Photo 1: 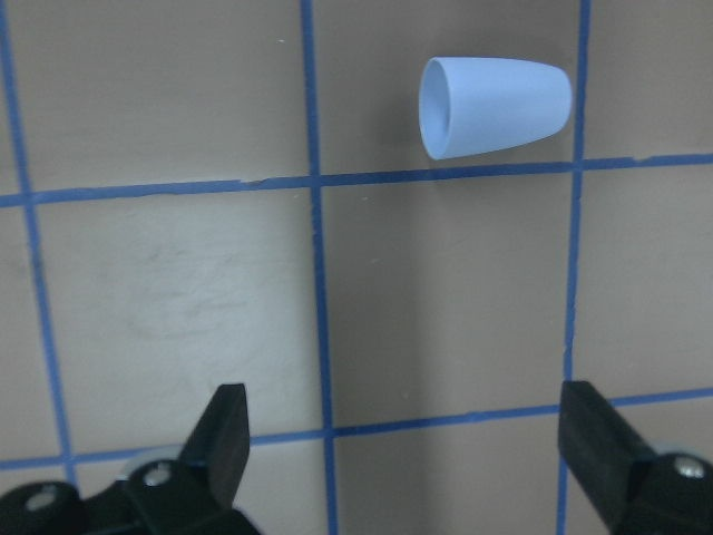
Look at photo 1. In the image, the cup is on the right.
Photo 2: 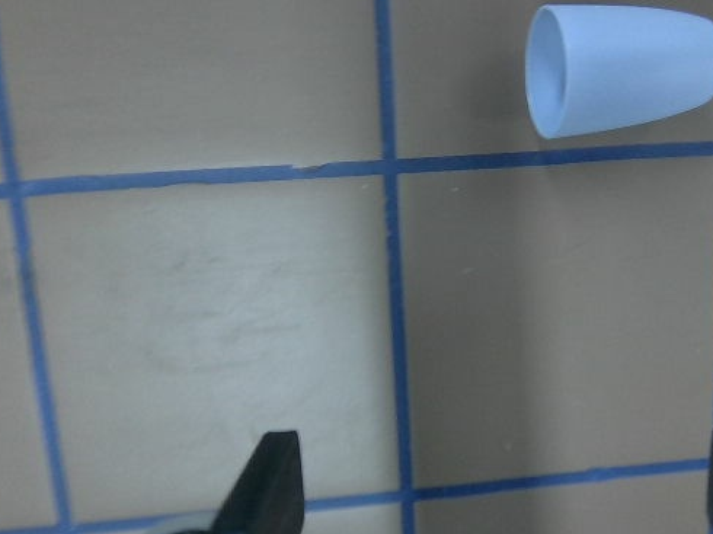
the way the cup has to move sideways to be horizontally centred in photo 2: left.
